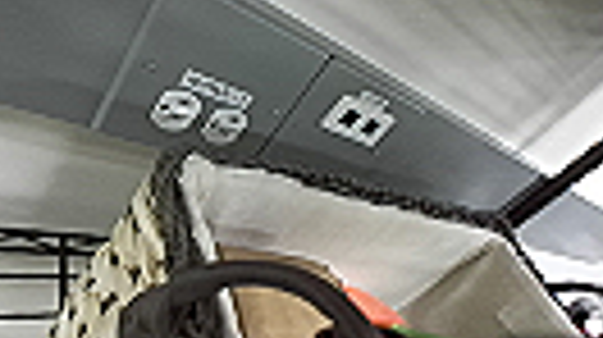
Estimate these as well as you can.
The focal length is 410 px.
What's the depth to the point at (x=216, y=11)? Reply in plain English.
The camera's distance to the point at (x=216, y=11) comes out to 10.1in.
What's the depth to the point at (x=486, y=66)? Reply in plain English.
The camera's distance to the point at (x=486, y=66) comes out to 18.1in.
What's the depth to the point at (x=518, y=294)? Reply in plain English.
The camera's distance to the point at (x=518, y=294) comes out to 16.2in.
What's the depth to the point at (x=545, y=212)? Reply in plain English.
The camera's distance to the point at (x=545, y=212) comes out to 27.4in.
What's the depth to the point at (x=75, y=34)? Reply in plain English.
The camera's distance to the point at (x=75, y=34) comes out to 9.2in.
What's the depth to the point at (x=111, y=29)? Reply in plain English.
The camera's distance to the point at (x=111, y=29) comes out to 9.4in.
